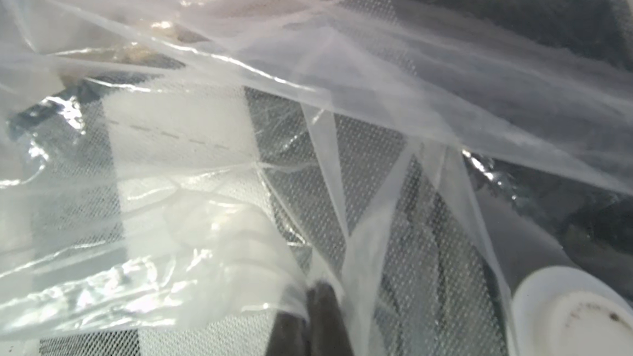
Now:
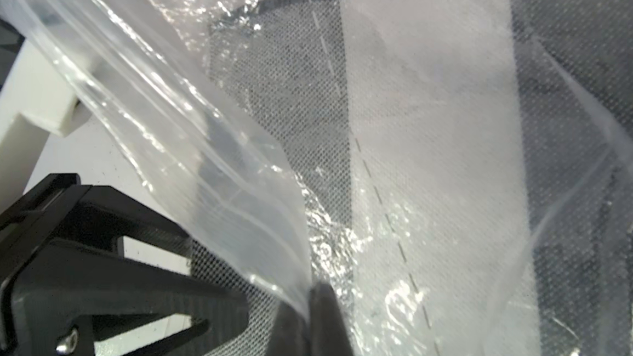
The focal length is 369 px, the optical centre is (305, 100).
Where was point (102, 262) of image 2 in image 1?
moved
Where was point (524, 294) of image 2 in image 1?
hidden
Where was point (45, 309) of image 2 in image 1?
out of view
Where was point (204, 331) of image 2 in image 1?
moved
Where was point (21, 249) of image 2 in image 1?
moved
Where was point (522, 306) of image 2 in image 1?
out of view
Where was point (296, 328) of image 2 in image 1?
on the gripper
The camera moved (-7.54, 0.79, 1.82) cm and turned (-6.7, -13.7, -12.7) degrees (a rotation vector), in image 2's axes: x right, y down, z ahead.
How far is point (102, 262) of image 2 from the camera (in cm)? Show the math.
In image 1: it moved, so can't triangulate
Estimated depth ≈ 13.8 cm
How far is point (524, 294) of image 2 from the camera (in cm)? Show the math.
In image 1: hidden, so can't triangulate
Estimated depth ≈ 15.6 cm
